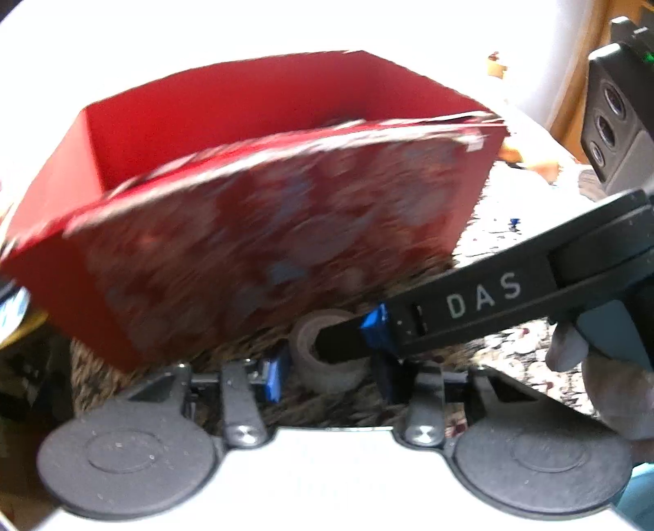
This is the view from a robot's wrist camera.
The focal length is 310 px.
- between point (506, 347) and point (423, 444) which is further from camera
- point (506, 347)
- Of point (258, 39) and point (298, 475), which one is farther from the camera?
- point (258, 39)
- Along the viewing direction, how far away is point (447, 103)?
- 18.9 cm
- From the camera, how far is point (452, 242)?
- 23.4 cm
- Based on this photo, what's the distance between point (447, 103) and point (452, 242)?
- 11.0 cm
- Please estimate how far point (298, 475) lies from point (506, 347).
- 19.7 cm
